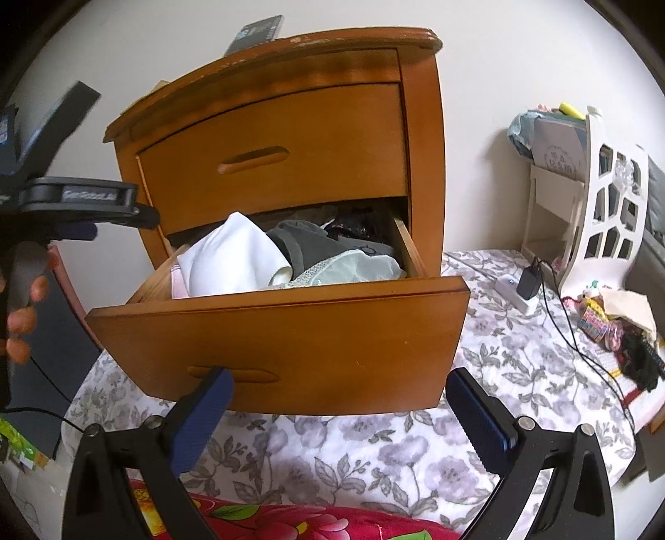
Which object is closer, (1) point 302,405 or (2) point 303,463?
(1) point 302,405

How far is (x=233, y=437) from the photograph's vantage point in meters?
0.334

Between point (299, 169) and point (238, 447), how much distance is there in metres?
0.405

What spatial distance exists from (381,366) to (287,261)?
13.7 cm

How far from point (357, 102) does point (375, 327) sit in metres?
0.251

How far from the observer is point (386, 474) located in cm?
26.9

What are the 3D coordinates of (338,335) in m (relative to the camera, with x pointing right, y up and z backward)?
(0.001, -0.028, -0.167)

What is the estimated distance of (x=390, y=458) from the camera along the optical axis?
0.288 metres

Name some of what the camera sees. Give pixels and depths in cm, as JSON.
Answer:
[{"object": "open drawer", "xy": [291, 332], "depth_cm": 16.8}, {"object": "bedspread", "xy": [374, 457], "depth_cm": 29.2}]

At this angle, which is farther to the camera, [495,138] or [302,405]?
[495,138]

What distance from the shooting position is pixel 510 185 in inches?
23.22

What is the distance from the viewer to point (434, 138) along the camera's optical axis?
0.245 m

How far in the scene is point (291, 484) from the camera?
0.269m

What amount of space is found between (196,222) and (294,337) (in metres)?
0.273

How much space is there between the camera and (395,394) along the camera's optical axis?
20.9 cm

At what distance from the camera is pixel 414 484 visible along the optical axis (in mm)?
249

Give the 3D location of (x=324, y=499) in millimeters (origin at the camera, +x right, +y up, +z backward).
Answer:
(-15, -268, -249)

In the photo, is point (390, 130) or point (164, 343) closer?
point (164, 343)
